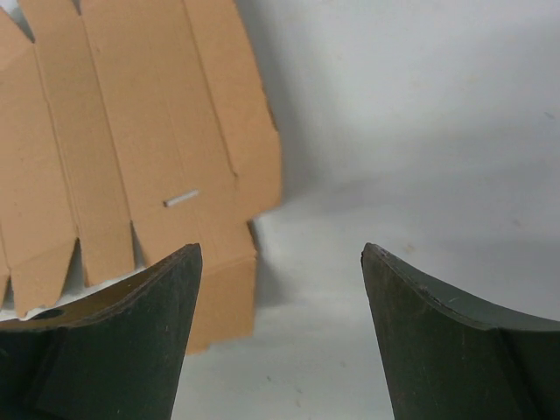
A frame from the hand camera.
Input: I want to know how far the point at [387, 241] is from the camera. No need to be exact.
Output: 204 mm
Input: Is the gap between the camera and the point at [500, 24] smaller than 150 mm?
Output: no
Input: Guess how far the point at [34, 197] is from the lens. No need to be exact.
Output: 291 mm
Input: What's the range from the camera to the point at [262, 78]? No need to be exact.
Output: 234 mm
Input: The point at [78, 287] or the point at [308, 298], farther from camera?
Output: the point at [78, 287]
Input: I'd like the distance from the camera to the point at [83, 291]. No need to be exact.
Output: 274 mm
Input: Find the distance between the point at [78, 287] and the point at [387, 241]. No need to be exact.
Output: 242 mm
